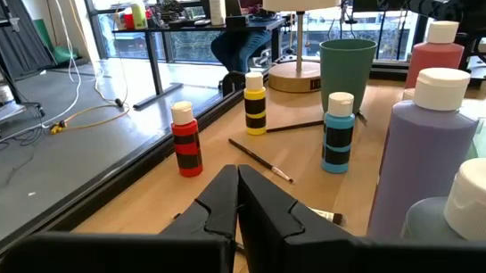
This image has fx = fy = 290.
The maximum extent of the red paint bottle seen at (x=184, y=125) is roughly 104 millimeters.
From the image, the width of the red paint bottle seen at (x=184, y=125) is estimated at 31 millimeters.
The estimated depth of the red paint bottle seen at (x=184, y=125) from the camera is 361 millimeters.
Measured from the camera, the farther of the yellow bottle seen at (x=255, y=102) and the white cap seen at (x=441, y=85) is the yellow bottle.
